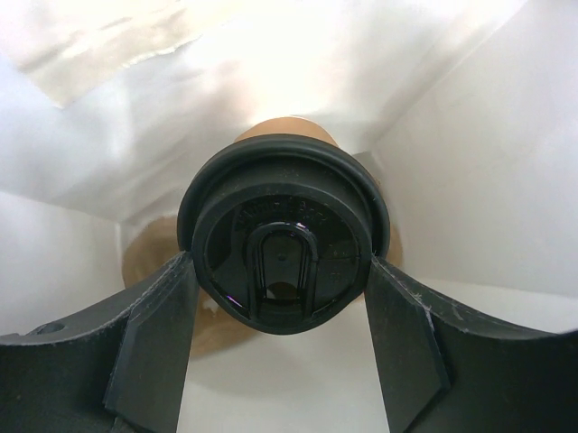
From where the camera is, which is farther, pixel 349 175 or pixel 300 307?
pixel 300 307

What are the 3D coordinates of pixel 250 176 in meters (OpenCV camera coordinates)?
(-0.014, -0.015, 0.127)

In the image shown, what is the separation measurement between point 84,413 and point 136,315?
23 mm

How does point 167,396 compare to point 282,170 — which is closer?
point 167,396

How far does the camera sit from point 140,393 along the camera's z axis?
3.32 inches

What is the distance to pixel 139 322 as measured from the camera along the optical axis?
0.274 ft

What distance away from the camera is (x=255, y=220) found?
0.437 feet

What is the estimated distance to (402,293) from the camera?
98 millimetres

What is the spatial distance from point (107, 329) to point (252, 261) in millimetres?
73

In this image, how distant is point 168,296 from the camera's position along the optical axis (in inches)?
4.10

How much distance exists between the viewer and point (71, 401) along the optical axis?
2.39 inches

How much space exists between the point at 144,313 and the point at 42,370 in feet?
0.117

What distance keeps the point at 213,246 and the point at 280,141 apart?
0.156 feet

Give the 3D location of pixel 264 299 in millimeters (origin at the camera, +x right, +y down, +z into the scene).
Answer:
(-11, 36, 155)

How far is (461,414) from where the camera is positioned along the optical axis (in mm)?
70

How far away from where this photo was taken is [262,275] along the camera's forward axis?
0.147 m

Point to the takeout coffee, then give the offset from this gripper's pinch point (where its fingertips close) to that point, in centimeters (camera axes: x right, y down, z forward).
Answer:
[284, 236], offset (0.1, -1.1, -1.3)

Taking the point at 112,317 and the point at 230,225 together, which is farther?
the point at 230,225
